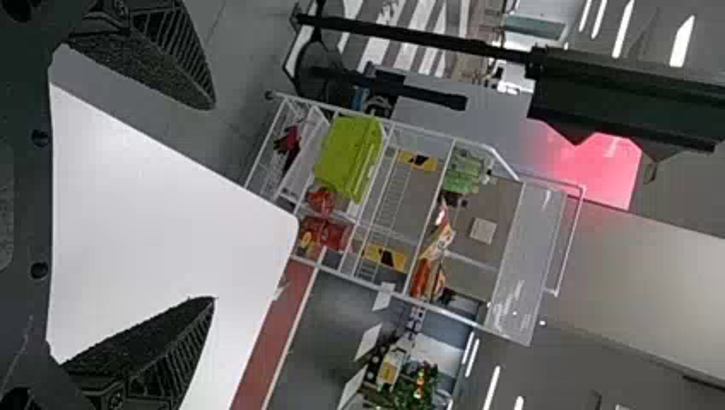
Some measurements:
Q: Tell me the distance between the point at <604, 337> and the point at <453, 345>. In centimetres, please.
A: 873.8
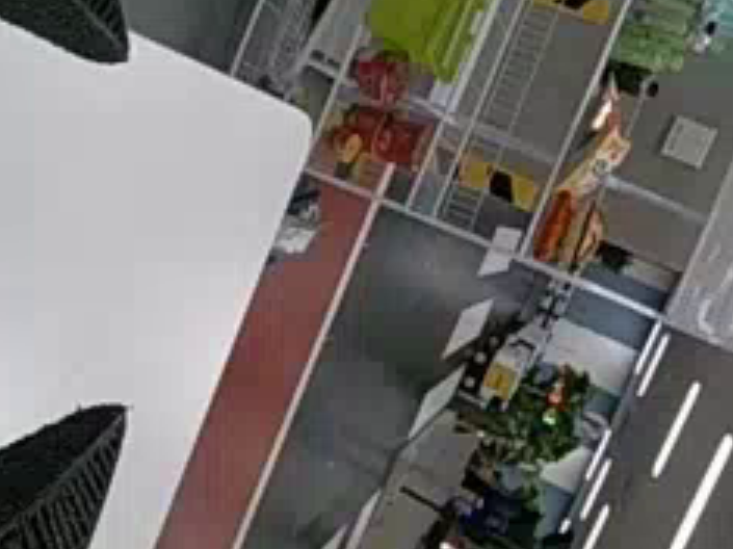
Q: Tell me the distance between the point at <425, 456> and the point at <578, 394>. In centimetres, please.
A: 299.8
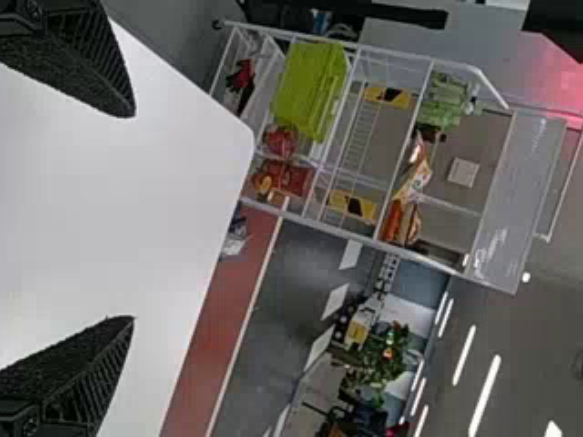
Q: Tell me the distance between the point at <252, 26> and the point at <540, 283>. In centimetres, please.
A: 524.4
